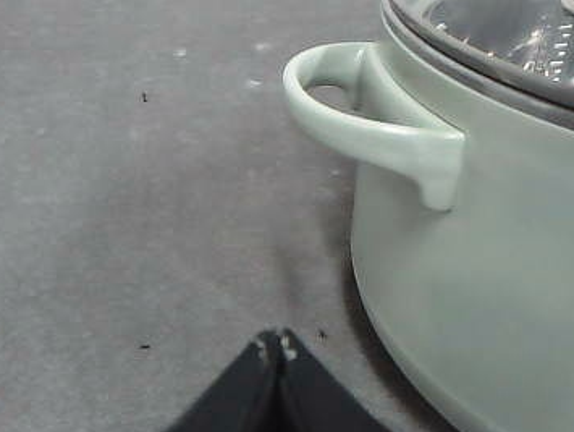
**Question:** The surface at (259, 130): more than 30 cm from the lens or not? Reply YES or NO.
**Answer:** YES

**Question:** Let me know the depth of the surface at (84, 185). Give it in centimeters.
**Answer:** 40.9

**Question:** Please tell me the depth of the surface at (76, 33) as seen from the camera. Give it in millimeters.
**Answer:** 610

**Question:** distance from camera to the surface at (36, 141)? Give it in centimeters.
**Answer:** 45.2

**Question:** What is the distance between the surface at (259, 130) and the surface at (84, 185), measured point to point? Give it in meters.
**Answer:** 0.117

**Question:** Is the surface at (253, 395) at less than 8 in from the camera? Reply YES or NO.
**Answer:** YES

